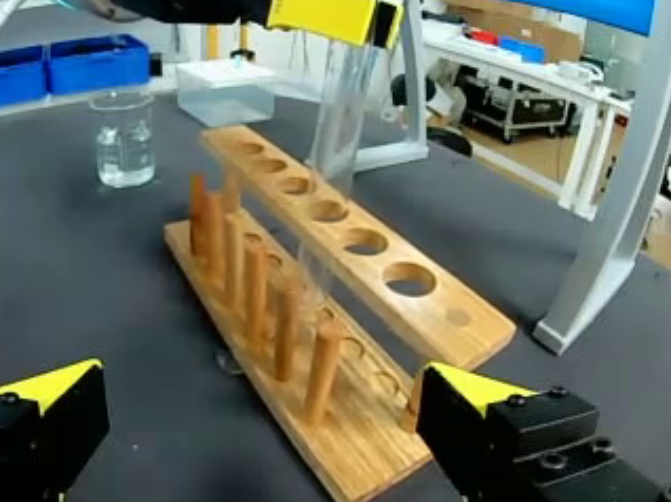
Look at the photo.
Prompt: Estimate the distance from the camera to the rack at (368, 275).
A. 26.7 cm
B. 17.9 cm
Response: B

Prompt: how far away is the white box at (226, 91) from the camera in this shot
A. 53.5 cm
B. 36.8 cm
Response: A

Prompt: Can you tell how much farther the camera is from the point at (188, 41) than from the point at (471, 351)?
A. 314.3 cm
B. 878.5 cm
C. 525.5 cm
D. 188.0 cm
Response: D

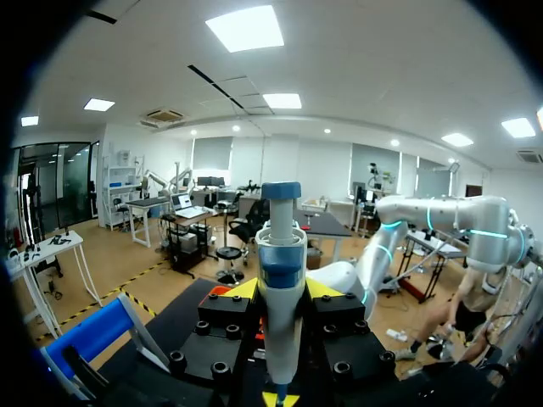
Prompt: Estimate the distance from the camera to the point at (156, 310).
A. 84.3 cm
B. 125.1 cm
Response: B

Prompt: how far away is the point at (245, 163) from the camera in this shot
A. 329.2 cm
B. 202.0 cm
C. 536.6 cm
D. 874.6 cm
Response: C

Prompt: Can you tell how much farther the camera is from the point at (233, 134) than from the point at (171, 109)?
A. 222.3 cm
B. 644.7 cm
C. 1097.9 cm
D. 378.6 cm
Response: A

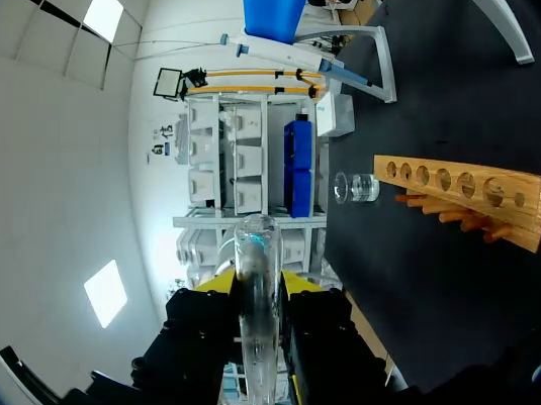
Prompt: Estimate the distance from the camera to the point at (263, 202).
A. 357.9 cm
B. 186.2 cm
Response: B

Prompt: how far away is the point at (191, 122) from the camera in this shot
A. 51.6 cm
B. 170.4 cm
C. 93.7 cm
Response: B

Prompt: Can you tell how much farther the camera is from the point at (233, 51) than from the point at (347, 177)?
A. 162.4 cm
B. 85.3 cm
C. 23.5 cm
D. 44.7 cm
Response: A

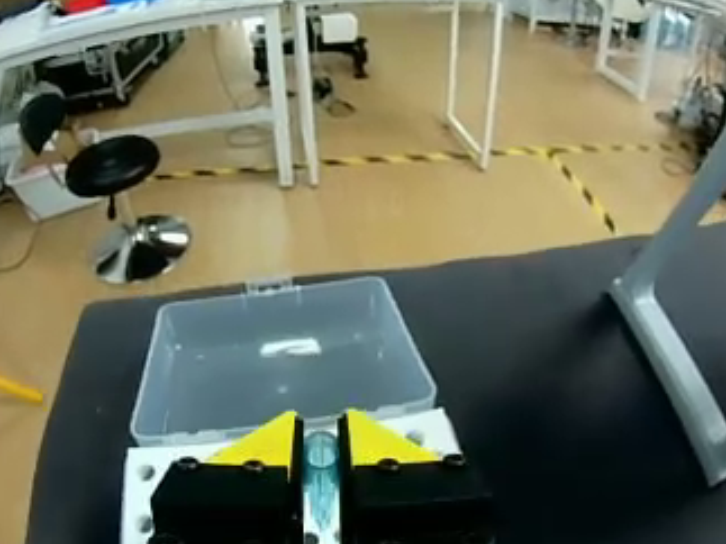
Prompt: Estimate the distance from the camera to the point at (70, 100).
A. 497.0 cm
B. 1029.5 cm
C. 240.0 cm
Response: C

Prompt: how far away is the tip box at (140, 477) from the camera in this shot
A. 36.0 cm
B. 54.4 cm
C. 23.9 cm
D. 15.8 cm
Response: D

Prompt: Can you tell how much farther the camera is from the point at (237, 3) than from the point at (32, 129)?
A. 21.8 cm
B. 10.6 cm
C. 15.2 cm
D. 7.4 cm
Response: A

